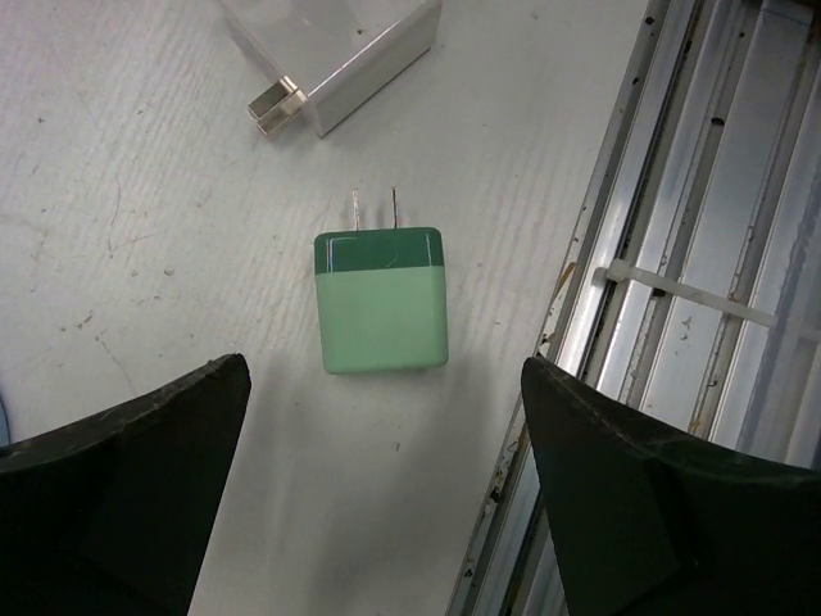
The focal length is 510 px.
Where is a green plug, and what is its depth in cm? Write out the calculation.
Location: (380, 276)
Edges: (315, 285), (445, 277)
Span in pixels = √((445 - 315)² + (285 - 277)²) = 130 px
Physical span ≈ 4.1 cm
Depth = focal length × physical span / span in pixels = 510 × 4.1 / 130 = 16.1 cm
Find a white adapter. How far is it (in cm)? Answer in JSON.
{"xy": [326, 54], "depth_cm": 15.9}
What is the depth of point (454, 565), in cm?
18.0
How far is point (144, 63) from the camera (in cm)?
18.3
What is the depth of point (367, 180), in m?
0.186
